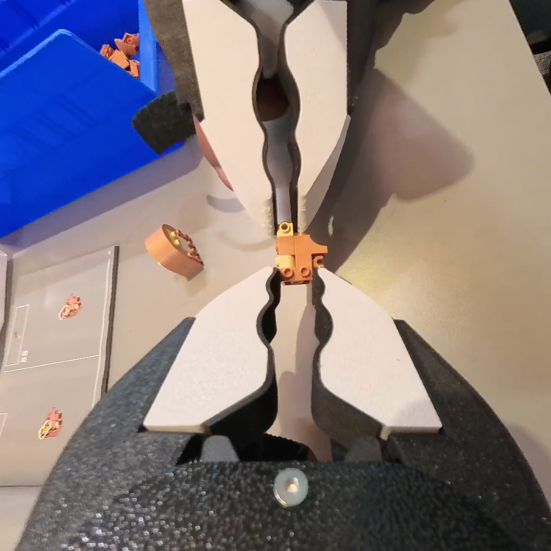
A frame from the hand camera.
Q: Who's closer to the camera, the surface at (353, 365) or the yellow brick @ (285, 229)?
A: the surface at (353, 365)
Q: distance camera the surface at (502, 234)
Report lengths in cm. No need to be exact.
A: 15 centimeters
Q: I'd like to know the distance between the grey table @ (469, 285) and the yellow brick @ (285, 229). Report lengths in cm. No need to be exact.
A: 10 centimeters
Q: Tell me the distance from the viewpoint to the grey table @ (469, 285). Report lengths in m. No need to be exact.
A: 0.14 meters
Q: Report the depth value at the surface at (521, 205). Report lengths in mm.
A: 146 millimeters
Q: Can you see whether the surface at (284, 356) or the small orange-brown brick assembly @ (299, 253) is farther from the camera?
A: the surface at (284, 356)
